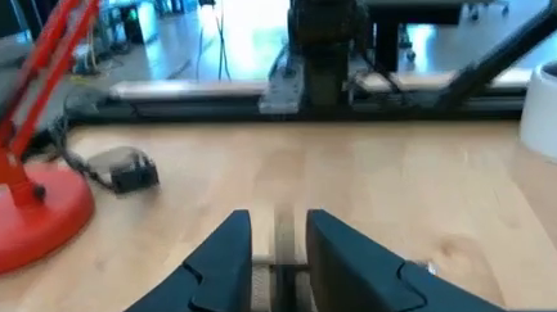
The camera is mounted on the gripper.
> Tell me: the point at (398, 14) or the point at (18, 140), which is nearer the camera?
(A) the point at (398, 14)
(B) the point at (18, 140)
B
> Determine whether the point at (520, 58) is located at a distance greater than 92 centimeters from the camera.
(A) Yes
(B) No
B
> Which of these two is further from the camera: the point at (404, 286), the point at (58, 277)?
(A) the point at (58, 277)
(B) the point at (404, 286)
A
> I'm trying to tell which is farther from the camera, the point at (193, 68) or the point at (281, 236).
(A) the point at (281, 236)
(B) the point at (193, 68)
B
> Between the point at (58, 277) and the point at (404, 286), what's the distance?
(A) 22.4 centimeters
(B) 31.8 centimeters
B
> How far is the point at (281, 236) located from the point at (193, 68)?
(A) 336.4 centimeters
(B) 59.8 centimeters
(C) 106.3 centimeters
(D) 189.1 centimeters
A
